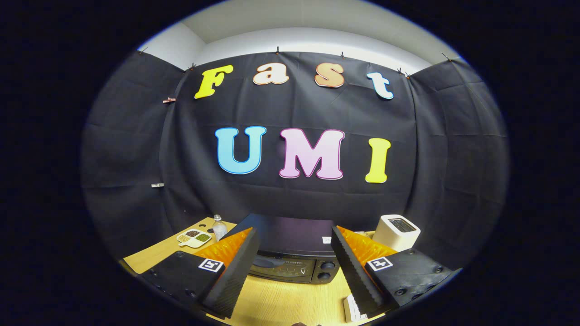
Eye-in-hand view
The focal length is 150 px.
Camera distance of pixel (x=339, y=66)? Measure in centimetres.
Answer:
Approx. 77.5 cm.
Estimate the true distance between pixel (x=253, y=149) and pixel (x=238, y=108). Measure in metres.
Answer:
Approx. 0.317 m.
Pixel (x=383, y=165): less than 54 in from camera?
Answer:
Yes.
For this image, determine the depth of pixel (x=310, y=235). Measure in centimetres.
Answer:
Approx. 39.6 cm.
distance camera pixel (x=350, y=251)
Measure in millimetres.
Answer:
Approx. 90 mm.
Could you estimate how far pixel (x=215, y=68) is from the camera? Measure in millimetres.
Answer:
Approx. 779 mm.
